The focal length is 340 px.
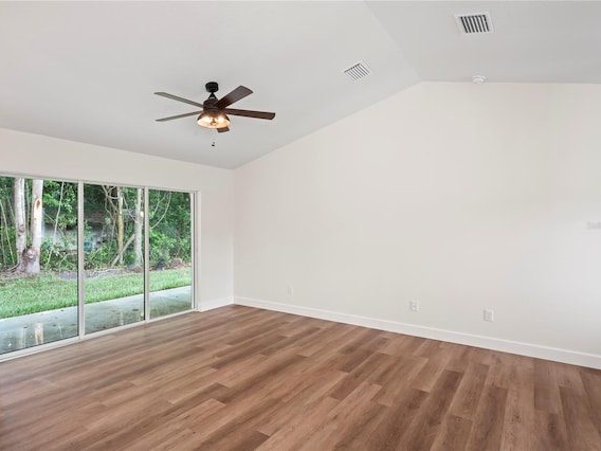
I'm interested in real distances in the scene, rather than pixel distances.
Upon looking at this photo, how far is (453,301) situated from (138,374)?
373 cm

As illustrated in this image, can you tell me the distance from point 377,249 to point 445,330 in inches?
52.8

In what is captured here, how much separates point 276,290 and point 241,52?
389 cm

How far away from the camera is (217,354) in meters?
3.84

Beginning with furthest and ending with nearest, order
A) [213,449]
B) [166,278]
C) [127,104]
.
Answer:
[166,278] > [127,104] > [213,449]

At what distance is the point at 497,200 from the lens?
4.08 meters

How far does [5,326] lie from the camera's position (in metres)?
3.72

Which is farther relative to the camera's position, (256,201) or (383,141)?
(256,201)

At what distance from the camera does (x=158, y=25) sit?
8.23ft

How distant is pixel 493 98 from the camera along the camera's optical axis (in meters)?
4.08

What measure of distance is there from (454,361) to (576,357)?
125cm

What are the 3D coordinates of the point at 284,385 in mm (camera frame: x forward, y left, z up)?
(3127, 157, -1488)

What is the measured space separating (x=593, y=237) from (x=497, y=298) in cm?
111

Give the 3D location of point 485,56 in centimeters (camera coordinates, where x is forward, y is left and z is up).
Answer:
(337, -179, 164)

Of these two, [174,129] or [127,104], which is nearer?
[127,104]

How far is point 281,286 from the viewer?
5768mm

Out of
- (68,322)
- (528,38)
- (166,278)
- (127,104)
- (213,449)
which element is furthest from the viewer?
(166,278)

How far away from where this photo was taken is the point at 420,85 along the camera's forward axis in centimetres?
448

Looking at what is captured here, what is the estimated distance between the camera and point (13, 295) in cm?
374

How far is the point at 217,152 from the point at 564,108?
4439 mm

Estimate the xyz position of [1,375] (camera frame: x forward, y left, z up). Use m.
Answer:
(3.22, 2.97, -1.49)

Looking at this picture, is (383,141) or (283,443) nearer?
(283,443)

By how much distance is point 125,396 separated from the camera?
9.39ft
